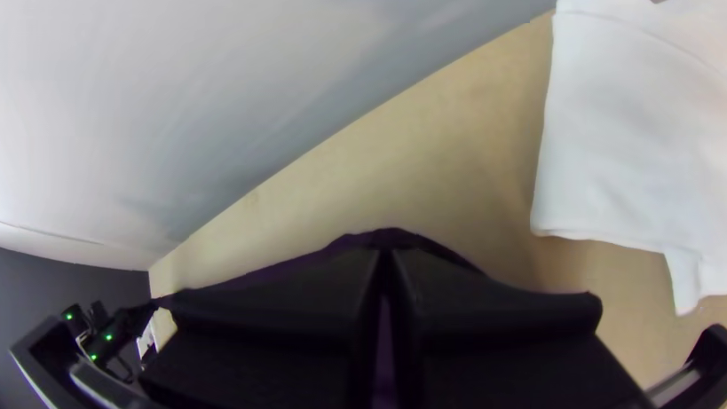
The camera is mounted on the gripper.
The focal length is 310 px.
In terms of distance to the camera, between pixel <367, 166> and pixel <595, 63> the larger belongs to pixel <367, 166>.
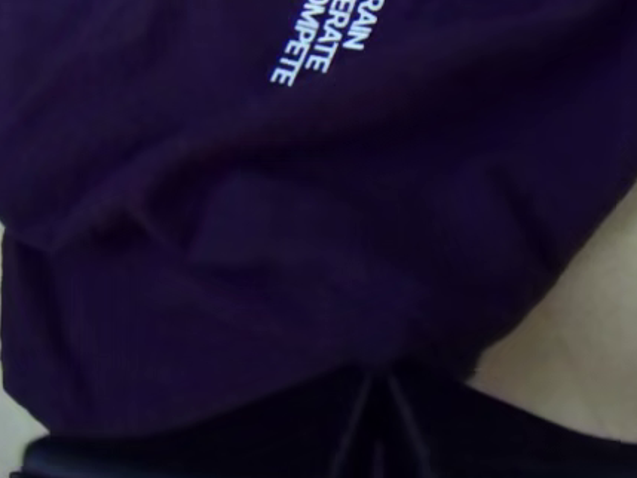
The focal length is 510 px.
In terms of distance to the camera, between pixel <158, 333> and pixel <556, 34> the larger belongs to pixel <158, 333>.
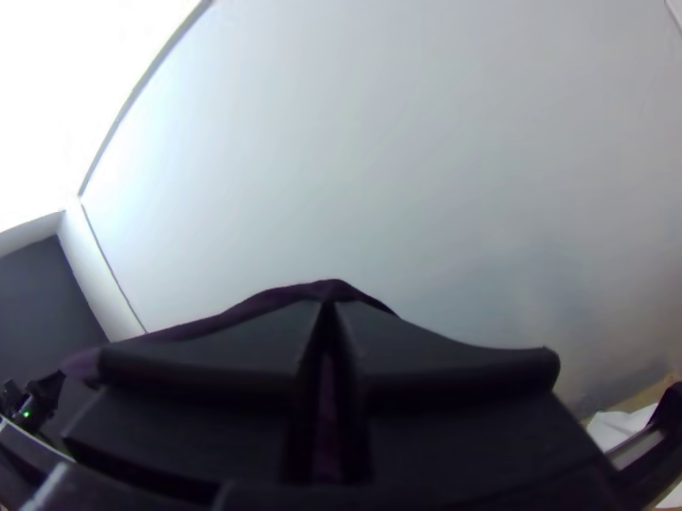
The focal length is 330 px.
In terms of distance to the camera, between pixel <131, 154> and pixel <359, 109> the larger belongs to pixel <131, 154>.
